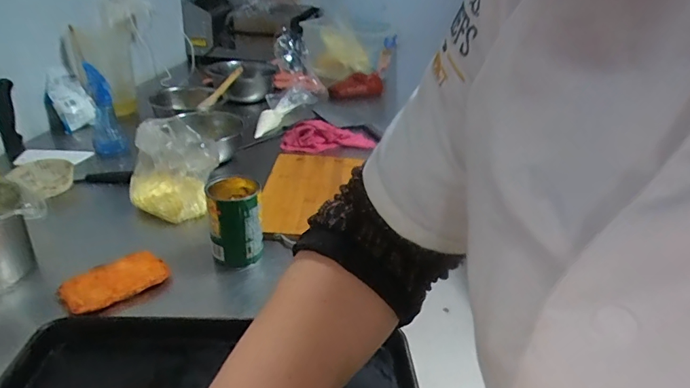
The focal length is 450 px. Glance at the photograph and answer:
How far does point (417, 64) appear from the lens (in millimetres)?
1750

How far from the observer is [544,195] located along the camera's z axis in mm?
175

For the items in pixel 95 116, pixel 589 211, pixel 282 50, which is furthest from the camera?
pixel 282 50

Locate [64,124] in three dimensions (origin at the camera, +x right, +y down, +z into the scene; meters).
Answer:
(-0.686, -0.170, 1.094)

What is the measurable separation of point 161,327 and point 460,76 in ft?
1.39

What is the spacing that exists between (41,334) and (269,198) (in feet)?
1.25

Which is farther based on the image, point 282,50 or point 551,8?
point 282,50

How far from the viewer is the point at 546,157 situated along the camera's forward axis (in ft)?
0.58

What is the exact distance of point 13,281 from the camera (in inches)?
22.36

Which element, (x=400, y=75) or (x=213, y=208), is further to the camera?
(x=400, y=75)

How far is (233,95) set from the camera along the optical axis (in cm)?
116.2

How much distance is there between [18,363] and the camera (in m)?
0.44

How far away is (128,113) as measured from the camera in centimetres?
108.7

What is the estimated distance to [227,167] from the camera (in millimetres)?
921

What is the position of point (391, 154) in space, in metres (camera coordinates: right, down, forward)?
(0.032, -0.028, 0.311)

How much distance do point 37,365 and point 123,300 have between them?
4.78 inches

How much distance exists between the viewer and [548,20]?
7.01 inches

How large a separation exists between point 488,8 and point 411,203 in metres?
0.13

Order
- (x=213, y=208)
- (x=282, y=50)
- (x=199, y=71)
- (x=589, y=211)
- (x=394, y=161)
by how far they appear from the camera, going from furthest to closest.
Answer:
(x=282, y=50)
(x=199, y=71)
(x=213, y=208)
(x=394, y=161)
(x=589, y=211)

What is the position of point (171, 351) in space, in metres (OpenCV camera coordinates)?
(-0.190, 0.172, 0.490)

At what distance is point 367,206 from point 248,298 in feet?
1.00

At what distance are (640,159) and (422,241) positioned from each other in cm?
17.5
